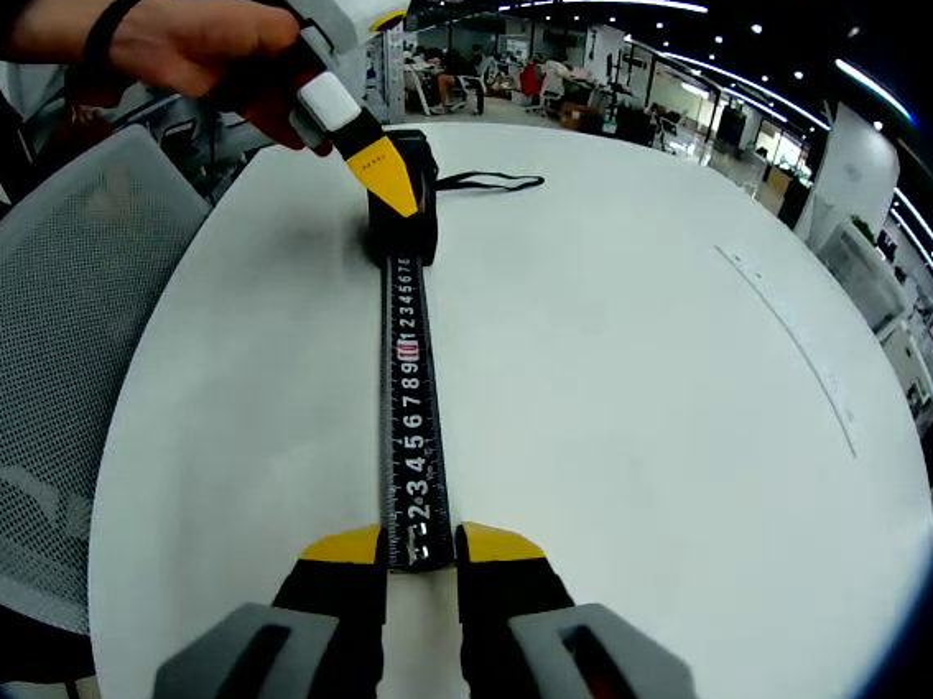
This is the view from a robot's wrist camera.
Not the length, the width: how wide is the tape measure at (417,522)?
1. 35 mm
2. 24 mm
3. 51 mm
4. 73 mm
2. 24 mm

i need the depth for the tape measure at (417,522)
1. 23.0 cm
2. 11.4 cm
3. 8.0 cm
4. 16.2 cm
2. 11.4 cm

